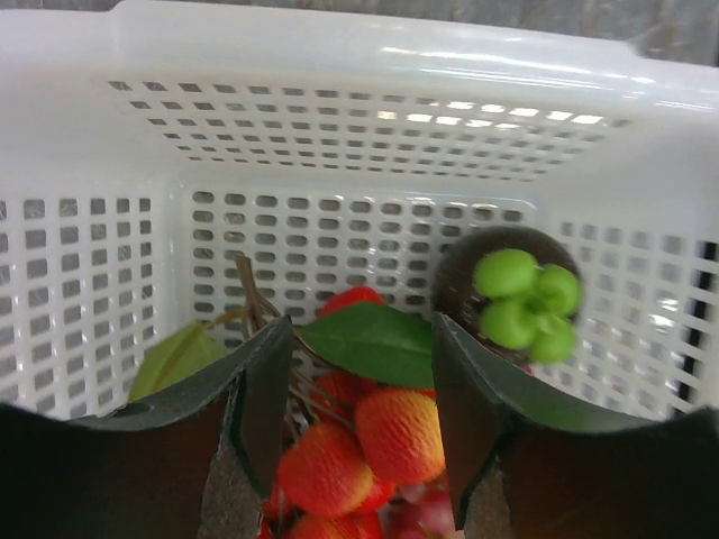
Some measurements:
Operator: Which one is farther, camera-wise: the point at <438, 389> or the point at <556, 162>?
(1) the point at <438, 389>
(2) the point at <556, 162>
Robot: (2)
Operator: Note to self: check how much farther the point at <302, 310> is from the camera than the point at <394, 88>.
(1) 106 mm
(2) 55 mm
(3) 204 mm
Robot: (1)
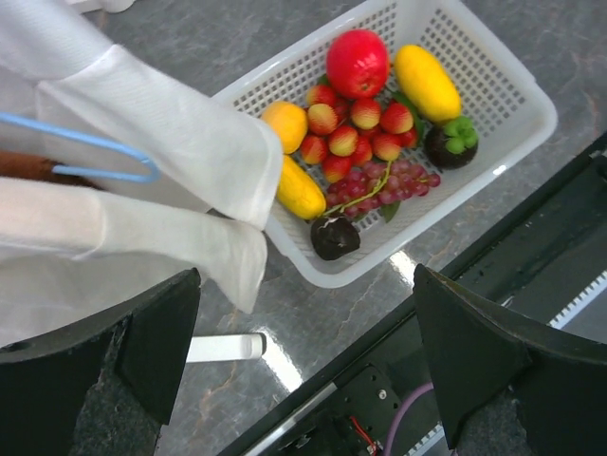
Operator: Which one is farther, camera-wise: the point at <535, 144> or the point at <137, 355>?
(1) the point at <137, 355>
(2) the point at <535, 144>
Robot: (2)
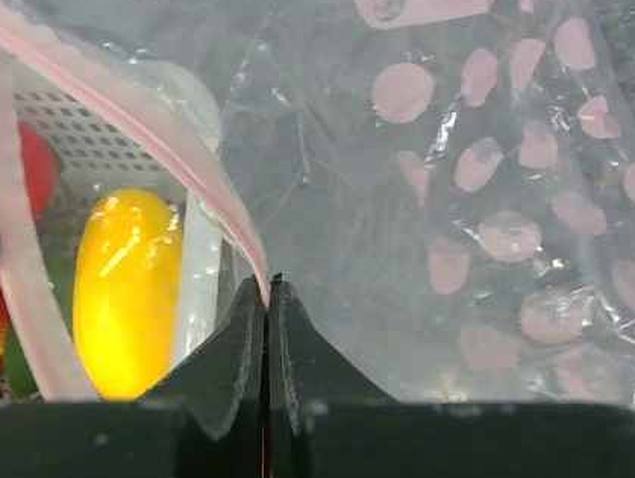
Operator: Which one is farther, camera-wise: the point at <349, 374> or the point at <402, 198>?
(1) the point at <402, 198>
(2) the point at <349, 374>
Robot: (1)
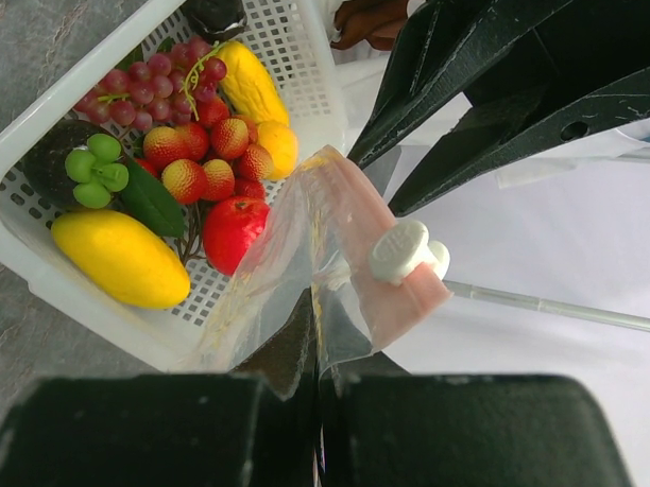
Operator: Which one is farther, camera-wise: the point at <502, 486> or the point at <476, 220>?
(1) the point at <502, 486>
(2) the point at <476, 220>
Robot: (2)
